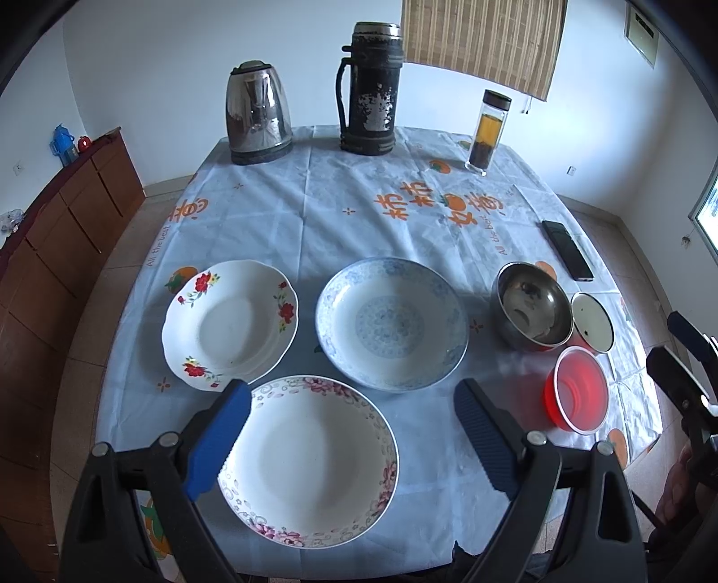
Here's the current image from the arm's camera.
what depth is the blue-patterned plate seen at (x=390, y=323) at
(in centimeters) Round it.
33 centimeters.
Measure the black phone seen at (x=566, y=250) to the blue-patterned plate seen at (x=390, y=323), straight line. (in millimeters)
437 millimeters.
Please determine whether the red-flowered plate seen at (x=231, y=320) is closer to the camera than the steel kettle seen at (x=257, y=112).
Yes.
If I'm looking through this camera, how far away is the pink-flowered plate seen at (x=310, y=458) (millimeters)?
245 millimeters.
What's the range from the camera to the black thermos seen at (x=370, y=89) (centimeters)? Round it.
44 centimeters.
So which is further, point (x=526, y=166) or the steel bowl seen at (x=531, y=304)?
Point (x=526, y=166).
